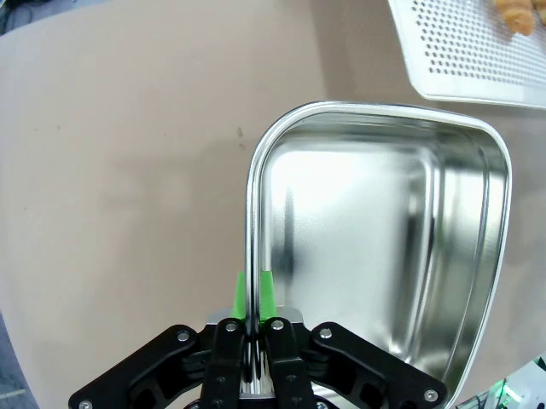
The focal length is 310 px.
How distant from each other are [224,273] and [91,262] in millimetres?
138

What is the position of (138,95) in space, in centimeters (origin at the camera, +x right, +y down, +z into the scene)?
(-12.4, -11.2, 26.9)

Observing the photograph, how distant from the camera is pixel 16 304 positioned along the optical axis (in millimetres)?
266

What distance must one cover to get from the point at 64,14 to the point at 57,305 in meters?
0.328

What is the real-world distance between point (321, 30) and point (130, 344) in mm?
392

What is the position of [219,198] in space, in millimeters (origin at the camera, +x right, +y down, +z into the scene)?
(-44, -12, 289)

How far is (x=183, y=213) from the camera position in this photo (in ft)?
0.936

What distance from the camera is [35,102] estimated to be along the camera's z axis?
0.252 meters

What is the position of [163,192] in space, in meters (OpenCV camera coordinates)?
(-0.097, -0.018, 0.281)

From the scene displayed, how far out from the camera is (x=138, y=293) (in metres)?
0.286

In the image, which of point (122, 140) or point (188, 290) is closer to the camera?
point (122, 140)

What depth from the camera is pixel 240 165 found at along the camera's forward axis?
0.945 ft

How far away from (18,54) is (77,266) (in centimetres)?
25.8

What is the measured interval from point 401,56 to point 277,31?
144 millimetres

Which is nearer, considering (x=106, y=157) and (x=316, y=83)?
(x=106, y=157)

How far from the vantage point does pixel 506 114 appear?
32.7 cm

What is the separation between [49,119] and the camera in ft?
0.843

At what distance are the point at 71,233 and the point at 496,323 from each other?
0.573 meters

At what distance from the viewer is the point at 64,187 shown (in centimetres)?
26.6

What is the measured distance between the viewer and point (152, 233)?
28.3 cm
